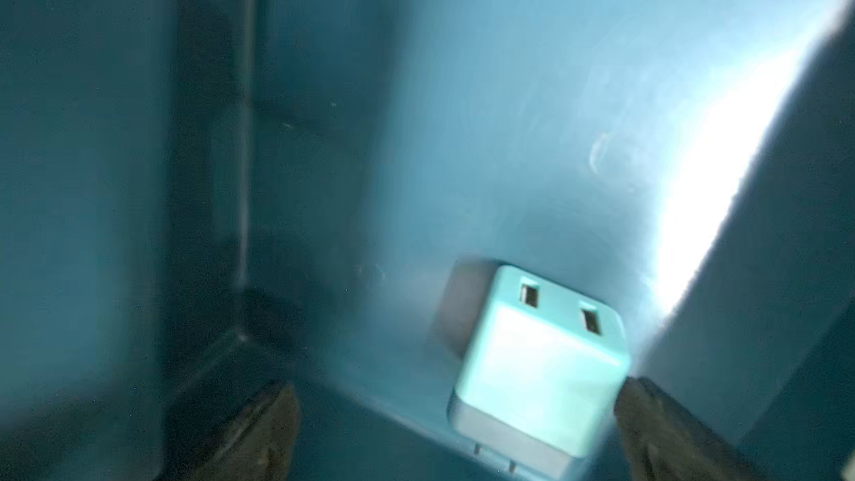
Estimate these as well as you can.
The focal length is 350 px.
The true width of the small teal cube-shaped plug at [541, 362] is 0.040 m.
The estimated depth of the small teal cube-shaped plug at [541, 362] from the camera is 0.091 m.
